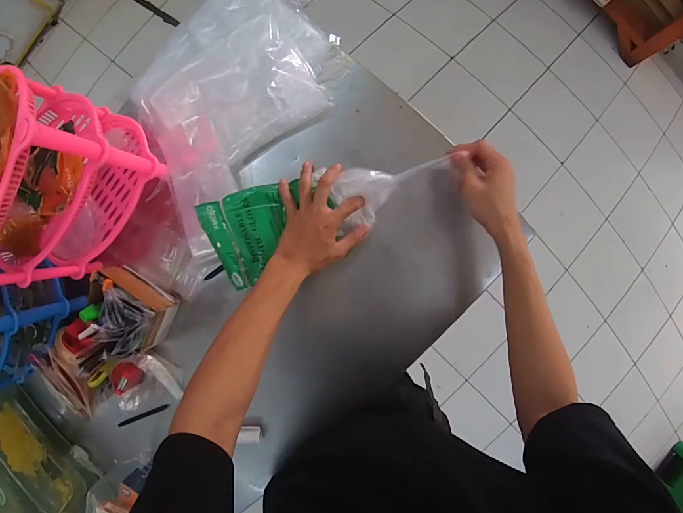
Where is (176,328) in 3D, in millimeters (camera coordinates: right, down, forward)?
(-296, 124, 672)

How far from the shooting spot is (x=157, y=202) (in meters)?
0.666

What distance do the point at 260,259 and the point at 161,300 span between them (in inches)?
7.04

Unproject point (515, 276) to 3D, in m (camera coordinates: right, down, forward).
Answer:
(0.212, 0.021, 0.457)

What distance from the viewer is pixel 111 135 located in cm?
58.6

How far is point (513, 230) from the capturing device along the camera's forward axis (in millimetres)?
465

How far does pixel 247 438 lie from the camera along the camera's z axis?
61.9 cm

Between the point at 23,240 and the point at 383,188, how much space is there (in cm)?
55.5

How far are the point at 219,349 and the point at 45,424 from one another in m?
0.671

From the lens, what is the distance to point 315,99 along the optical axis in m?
0.611

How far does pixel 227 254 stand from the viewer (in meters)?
0.599

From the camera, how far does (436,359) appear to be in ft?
5.026

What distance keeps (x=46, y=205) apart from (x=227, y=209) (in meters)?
0.287

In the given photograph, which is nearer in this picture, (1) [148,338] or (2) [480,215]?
(2) [480,215]

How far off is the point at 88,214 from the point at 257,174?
30.1 cm

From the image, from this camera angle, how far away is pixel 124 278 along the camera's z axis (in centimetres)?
59.5

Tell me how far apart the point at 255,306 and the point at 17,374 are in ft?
1.946

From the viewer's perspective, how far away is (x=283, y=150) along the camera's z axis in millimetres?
627

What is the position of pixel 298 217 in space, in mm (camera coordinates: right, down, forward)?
(-62, -56, 582)
